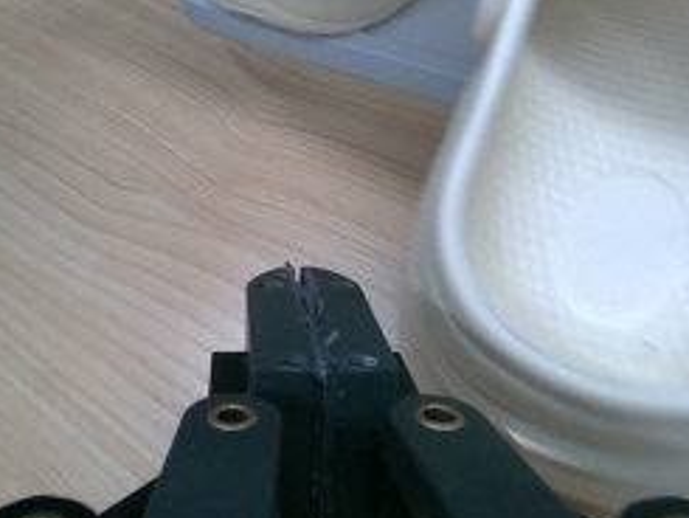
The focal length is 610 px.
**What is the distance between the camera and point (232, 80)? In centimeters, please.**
Close to 23.9 cm.

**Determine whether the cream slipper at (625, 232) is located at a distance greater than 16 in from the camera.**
No.

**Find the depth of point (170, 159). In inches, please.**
Looks like 8.7 in.

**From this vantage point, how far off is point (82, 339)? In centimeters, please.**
About 18.4 cm from the camera.

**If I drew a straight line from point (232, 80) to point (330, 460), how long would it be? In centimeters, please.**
It comes to 19.3 cm.

